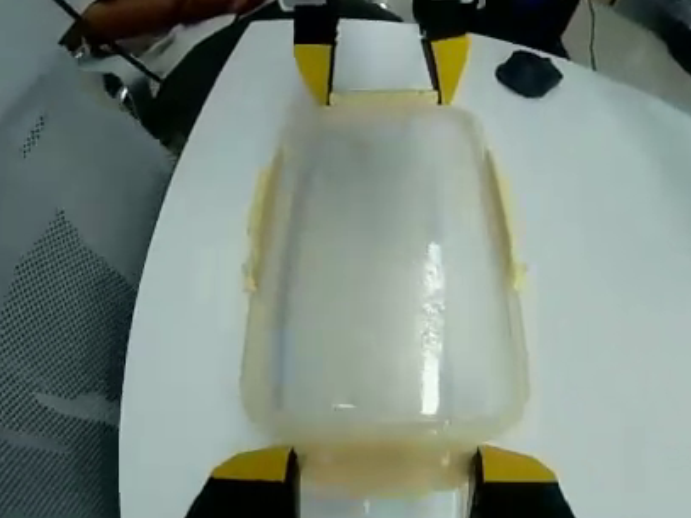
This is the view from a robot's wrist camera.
Which of the spot at <143, 141> and the spot at <561, 472> is at the greater distance from the camera? Format: JSON
Answer: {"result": "spot at <143, 141>"}
Hey, which is nearer the camera, the spot at <218, 352> or the spot at <513, 175>? Format: JSON
Answer: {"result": "spot at <218, 352>"}
What distance separates the spot at <116, 304> from the camera in centimeters? Format: JSON
Answer: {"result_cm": 24.6}
Find the distance between the spot at <664, 267> and the camera. (in centimeters) Format: JSON
Answer: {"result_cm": 25.3}
Distance of the spot at <606, 60> from the lens in centimeters? Format: JSON
Answer: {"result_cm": 149.1}
How far is the spot at <116, 304> away from the spot at <606, 60> in centimeters? Format: JSON
Answer: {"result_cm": 248.9}
